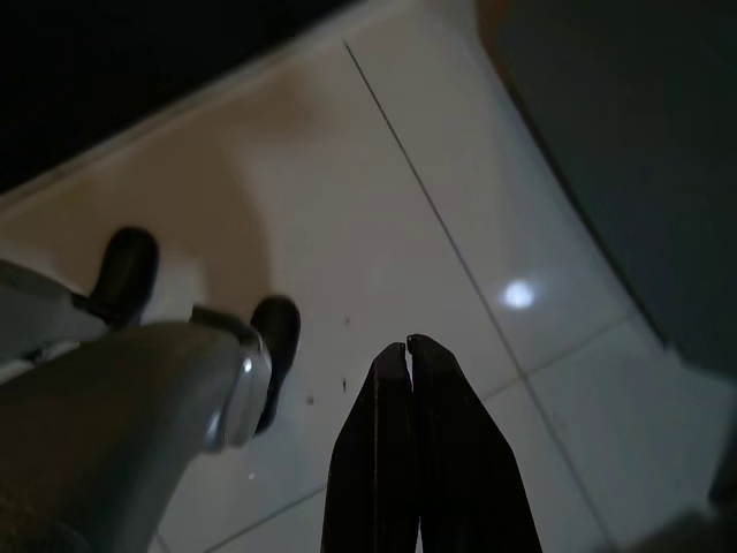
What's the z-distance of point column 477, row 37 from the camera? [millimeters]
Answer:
about 672 millimeters
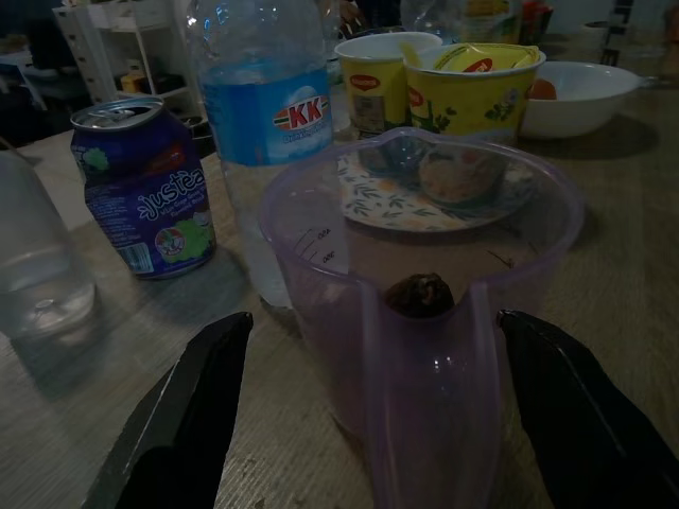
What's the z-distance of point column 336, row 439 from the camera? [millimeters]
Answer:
about 184 millimeters
